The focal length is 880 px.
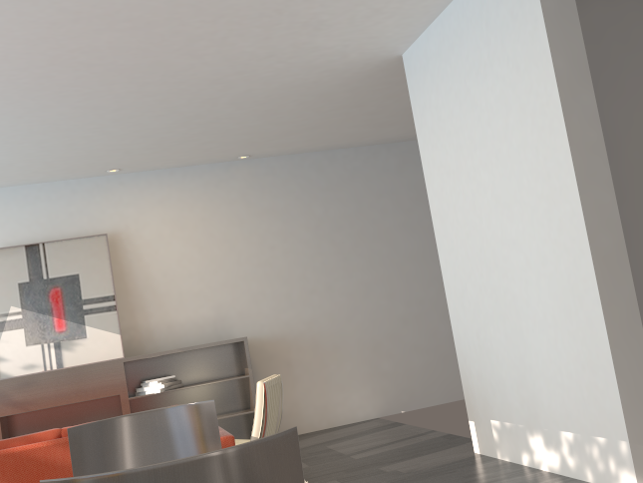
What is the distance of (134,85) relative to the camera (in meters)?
6.70

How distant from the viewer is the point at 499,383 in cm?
605

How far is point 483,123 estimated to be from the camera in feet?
18.7

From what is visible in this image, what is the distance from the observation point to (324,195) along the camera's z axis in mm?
10330

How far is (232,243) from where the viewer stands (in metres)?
10.0

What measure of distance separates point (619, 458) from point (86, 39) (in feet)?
13.2

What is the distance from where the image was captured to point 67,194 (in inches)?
382

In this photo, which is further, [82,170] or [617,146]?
[82,170]

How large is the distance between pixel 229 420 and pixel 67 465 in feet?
16.1

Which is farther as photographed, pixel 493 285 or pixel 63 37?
pixel 493 285

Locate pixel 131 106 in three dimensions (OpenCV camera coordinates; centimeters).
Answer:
(-154, -110, 725)

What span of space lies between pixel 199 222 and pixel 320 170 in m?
1.52

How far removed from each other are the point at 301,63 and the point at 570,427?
3.38 m

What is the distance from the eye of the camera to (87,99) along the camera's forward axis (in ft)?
22.6

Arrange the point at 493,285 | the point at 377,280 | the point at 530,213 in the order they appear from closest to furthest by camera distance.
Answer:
the point at 530,213 < the point at 493,285 < the point at 377,280

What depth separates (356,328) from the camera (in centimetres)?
1021

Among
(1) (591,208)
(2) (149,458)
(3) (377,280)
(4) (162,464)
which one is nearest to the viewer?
(4) (162,464)

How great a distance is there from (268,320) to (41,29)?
17.2ft

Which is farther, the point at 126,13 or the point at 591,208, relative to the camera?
the point at 126,13

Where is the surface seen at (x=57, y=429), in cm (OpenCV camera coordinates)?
(-141, 100, 488)

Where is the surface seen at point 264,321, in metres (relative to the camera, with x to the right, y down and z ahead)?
(-0.63, 0.90, 10.00)

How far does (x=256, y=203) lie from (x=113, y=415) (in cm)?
280

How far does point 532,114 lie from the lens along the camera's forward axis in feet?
16.5
